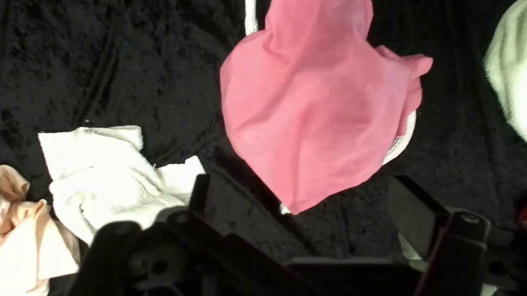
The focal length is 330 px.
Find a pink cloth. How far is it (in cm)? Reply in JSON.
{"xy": [318, 97], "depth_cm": 29.5}
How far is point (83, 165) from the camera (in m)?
0.416
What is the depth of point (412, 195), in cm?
13.8
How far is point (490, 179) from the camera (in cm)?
36.1
